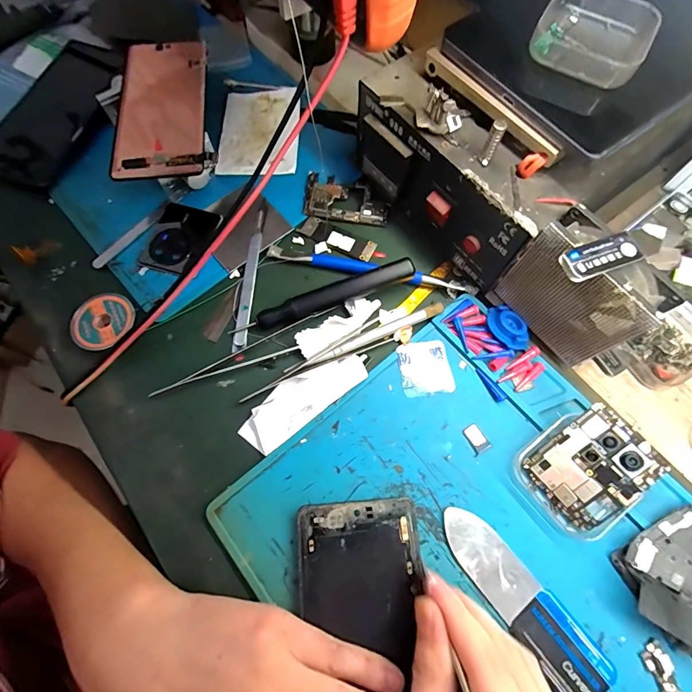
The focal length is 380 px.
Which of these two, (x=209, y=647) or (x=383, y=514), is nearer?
(x=209, y=647)

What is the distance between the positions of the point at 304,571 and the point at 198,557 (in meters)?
0.068

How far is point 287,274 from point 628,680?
33.5 cm

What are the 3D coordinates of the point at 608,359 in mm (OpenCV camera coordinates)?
(197, 10, 282)

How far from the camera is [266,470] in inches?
9.90

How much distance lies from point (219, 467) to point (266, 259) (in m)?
0.162

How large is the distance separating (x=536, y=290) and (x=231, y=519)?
0.830 ft

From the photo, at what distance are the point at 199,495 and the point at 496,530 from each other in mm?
193

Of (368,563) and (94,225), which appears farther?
(94,225)

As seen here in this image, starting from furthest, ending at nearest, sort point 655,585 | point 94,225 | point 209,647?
point 94,225
point 655,585
point 209,647

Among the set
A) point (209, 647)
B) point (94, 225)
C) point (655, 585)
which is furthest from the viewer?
point (94, 225)

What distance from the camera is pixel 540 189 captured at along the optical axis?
0.230 metres

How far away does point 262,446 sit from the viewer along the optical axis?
0.258 m

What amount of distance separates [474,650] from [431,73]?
0.331m

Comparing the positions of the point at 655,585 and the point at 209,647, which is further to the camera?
the point at 655,585

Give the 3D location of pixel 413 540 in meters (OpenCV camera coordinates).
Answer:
(0.042, 0.120, 0.232)

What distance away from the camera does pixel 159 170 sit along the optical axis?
298mm

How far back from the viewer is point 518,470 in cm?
24.9

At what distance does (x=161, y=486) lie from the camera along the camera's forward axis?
24.8 centimetres

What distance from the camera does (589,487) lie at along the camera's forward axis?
236 millimetres

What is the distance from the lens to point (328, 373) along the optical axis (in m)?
0.272

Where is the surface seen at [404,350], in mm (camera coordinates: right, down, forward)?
(43, 3, 281)

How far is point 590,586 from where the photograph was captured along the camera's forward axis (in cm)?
22.8
